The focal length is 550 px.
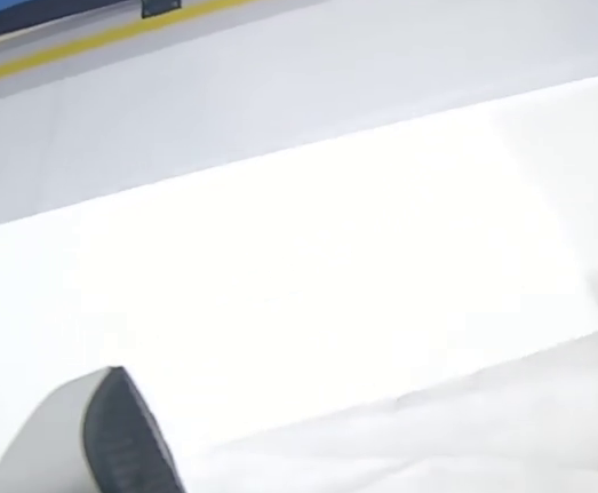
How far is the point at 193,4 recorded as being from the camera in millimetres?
2146

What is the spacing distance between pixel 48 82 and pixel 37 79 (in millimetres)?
61

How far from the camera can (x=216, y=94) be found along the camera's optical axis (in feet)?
5.700

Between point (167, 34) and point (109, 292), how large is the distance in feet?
6.319

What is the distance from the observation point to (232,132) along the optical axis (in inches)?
62.66

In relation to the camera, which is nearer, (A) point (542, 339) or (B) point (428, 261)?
(A) point (542, 339)

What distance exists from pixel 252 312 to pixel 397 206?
0.081m

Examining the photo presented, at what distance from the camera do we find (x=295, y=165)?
0.293m

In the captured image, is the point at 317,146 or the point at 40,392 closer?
the point at 40,392

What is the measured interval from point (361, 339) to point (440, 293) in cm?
3.7

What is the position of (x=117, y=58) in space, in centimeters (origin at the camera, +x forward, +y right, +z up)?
(201.3, -56.0, 57.1)

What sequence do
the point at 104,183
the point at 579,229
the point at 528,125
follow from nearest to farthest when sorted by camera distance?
the point at 579,229
the point at 528,125
the point at 104,183

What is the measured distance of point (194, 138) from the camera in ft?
5.285

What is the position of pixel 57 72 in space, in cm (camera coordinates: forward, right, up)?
(204.8, -75.5, 53.2)

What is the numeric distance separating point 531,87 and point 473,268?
1362 millimetres

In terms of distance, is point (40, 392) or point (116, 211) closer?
point (40, 392)

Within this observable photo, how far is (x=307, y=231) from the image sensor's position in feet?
0.856

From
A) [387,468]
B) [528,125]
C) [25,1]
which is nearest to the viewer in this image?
[387,468]

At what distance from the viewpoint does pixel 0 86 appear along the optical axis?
6.823 ft

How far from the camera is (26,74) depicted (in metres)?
2.082

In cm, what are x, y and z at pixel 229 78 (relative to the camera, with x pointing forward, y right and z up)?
(177.8, -19.0, 46.9)

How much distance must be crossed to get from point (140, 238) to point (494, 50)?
150.2cm

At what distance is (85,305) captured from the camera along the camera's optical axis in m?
0.268
